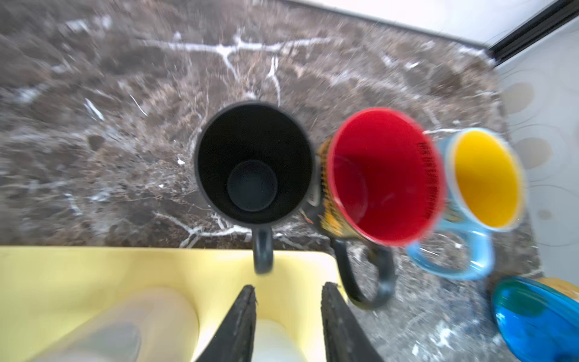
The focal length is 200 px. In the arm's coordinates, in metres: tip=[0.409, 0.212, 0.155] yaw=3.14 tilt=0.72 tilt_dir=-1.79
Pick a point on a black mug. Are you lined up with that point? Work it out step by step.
Black mug: at (253, 163)
Spot straight below the gripper: (271, 270)
Gap right in the image ≈ -0.014 m
Gap up in the image ≈ 0.101 m
Image right, in the arm's axes = (cos(yaw), sin(yaw)) = (cos(3.14), sin(3.14)) = (-1.000, 0.002)
Image up, in the arm's axes = (-sin(yaw), cos(yaw)) = (-0.002, -1.000)
Move = gap right × image right + gap up × image up = -0.014 × (-1.000, 0.002) + 0.101 × (-0.002, -1.000) = (0.014, -0.101) m
Target = tip + move = (0.409, 0.212) + (0.014, -0.101) = (0.423, 0.111) m
Distance to move = √(0.014² + (-0.101)²) = 0.102 m
Lined up (within 0.02 m)? 0.102 ≥ 0.02, so no
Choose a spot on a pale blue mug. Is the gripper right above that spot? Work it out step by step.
Pale blue mug: at (482, 179)
Spot straight below the gripper: (271, 270)
Gap right in the image ≈ 0.214 m
Gap up in the image ≈ 0.074 m
Image right, in the arm's axes = (cos(yaw), sin(yaw)) = (cos(3.14), sin(3.14)) = (-1.000, 0.002)
Image up, in the arm's axes = (-sin(yaw), cos(yaw)) = (-0.002, -1.000)
Move = gap right × image right + gap up × image up = 0.214 × (-1.000, 0.002) + 0.074 × (-0.002, -1.000) = (-0.214, -0.074) m
Target = tip + move = (0.409, 0.212) + (-0.214, -0.074) = (0.195, 0.138) m
Distance to move = √((-0.214)² + (-0.074)²) = 0.226 m
Lined up (within 0.02 m)? 0.226 ≥ 0.02, so no
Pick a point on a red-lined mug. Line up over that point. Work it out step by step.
Red-lined mug: at (385, 175)
Spot straight below the gripper: (271, 270)
Gap right in the image ≈ 0.129 m
Gap up in the image ≈ 0.082 m
Image right, in the arm's axes = (cos(yaw), sin(yaw)) = (cos(3.14), sin(3.14)) = (-1.000, 0.002)
Image up, in the arm's axes = (-sin(yaw), cos(yaw)) = (-0.002, -1.000)
Move = gap right × image right + gap up × image up = 0.129 × (-1.000, 0.002) + 0.082 × (-0.002, -1.000) = (-0.129, -0.082) m
Target = tip + move = (0.409, 0.212) + (-0.129, -0.082) = (0.280, 0.130) m
Distance to move = √((-0.129)² + (-0.082)²) = 0.153 m
Lined up before moving (within 0.02 m)? 0.153 ≥ 0.02, so no
